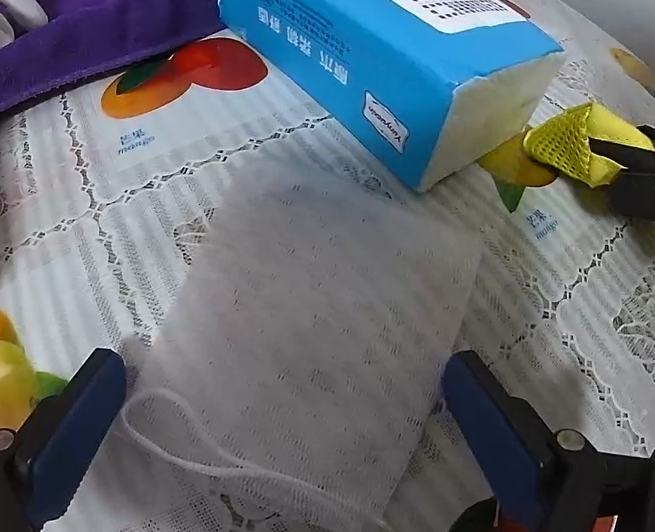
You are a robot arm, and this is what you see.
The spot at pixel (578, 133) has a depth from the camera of 14.4 centimetres.
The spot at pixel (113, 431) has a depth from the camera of 9.9 centimetres.
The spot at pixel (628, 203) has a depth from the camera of 12.7 centimetres.
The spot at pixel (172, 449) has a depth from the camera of 9.9 centimetres.
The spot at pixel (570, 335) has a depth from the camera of 12.9 centimetres.
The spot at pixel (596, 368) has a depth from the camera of 12.3 centimetres.
